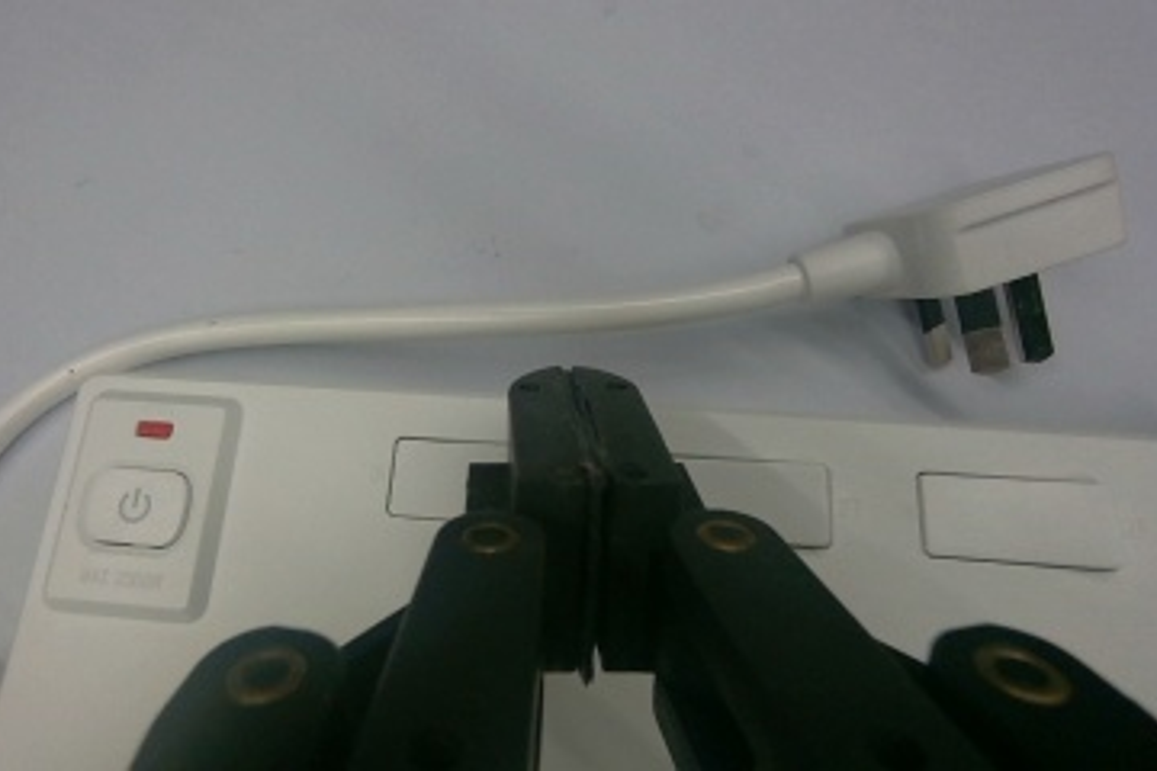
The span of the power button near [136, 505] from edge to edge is 13 mm.
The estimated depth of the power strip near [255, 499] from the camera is 122 mm.
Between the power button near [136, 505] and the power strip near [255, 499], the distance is 21 mm.
